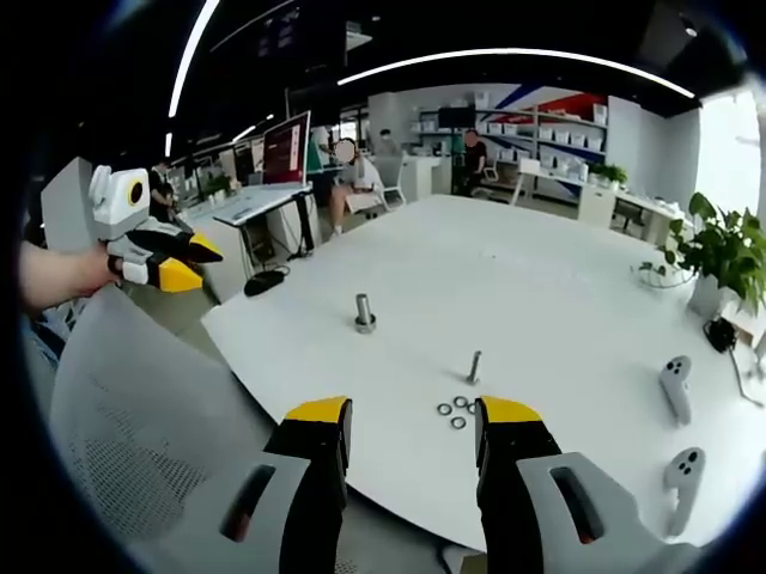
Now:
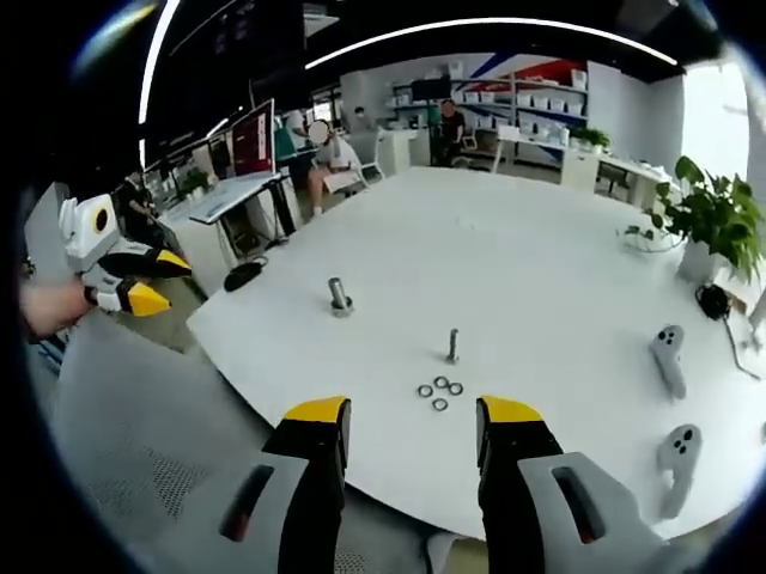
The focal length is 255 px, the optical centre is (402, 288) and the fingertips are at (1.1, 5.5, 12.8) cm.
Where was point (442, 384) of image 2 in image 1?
[461, 403]
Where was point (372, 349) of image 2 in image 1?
[393, 366]
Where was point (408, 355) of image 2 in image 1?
[427, 375]
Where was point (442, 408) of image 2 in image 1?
[460, 426]
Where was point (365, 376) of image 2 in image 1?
[384, 392]
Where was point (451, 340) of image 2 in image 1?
[474, 361]
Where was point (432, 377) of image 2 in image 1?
[452, 396]
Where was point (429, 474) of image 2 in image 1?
[443, 488]
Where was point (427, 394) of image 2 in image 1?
[446, 412]
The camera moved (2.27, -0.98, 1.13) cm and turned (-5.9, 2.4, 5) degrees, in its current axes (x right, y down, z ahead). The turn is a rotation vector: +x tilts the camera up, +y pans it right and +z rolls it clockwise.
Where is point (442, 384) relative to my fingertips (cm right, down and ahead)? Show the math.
Same point in image 1: (461, 403)
Lens distortion: too large to triangulate
Estimated depth: about 29.4 cm
Right of the camera: about 4.8 cm
Down from the camera: about 11.8 cm
From the fingertips = (right, down, depth) - fingertips = (4.8, 11.8, 29.4) - (1.1, 5.5, 12.8) = (3.7, 6.3, 16.6) cm
Between the fingers? no
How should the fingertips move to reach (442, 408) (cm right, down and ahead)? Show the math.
Same point in image 1: (460, 426)
Lens distortion: too large to triangulate
Estimated depth: about 26.7 cm
Right of the camera: about 4.6 cm
Down from the camera: about 13.8 cm
From the fingertips = (right, down, depth) - fingertips = (4.6, 13.8, 26.7) - (1.1, 5.5, 12.8) = (3.5, 8.3, 13.9) cm
Between the fingers? no
